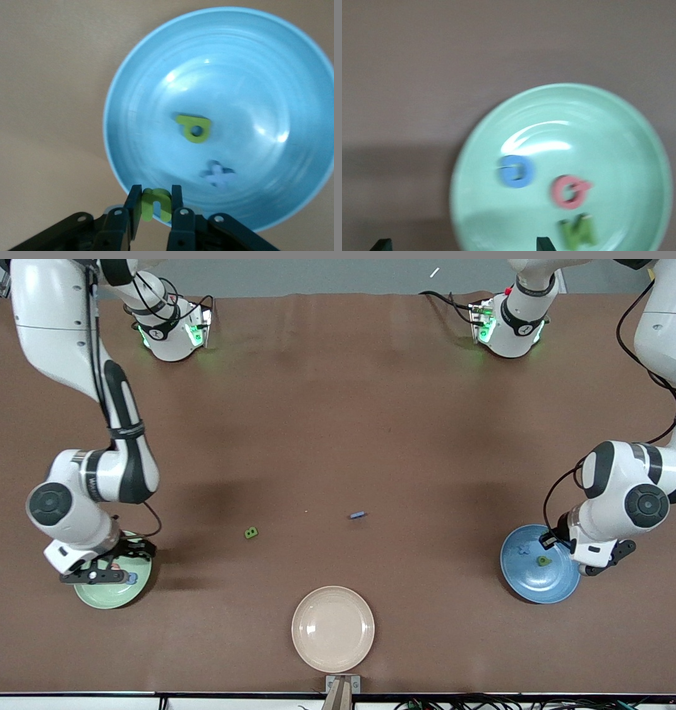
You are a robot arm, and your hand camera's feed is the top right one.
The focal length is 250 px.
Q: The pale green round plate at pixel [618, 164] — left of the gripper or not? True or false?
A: false
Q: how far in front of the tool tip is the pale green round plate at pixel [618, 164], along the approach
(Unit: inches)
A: 2.8
